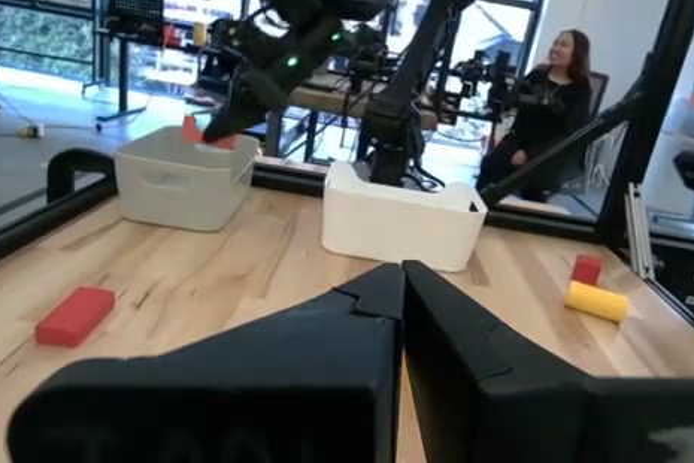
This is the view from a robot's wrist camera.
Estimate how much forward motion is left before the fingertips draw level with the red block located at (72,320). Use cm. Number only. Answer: 22.1
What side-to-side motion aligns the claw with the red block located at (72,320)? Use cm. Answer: 23.0 left
